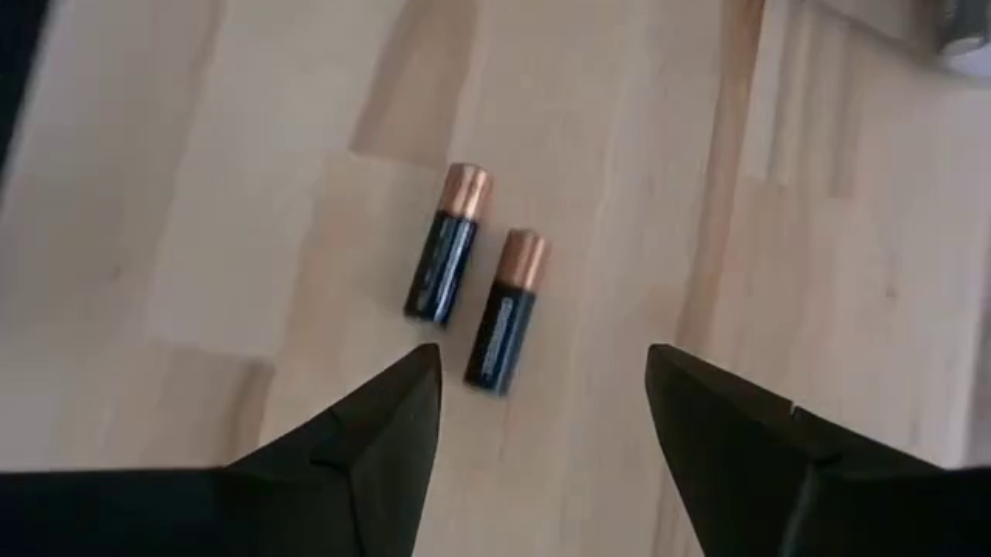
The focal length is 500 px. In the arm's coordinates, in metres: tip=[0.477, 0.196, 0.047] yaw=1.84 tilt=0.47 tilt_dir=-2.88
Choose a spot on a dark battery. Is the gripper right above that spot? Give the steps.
Dark battery: pixel (452, 232)
Going straight down, the gripper lands at: (537, 355)
Offset right in the image ≈ -0.027 m
Offset up in the image ≈ 0.037 m
Image right, in the arm's axes = (cos(yaw), sin(yaw)) = (cos(1.84), sin(1.84)) = (-0.266, 0.964)
Image up, in the arm's axes = (-sin(yaw), cos(yaw)) = (-0.964, -0.266)
Move = offset right · image right + offset up · image up = -0.027 · (-0.266, 0.964) + 0.037 · (-0.964, -0.266) = (-0.028, -0.036) m
Target = tip + move = (0.477, 0.196) + (-0.028, -0.036) = (0.449, 0.160) m
Length of the move = √((-0.028)² + (-0.036)²) = 0.046 m
Lined up (within 0.02 m)? 0.046 ≥ 0.02, so no
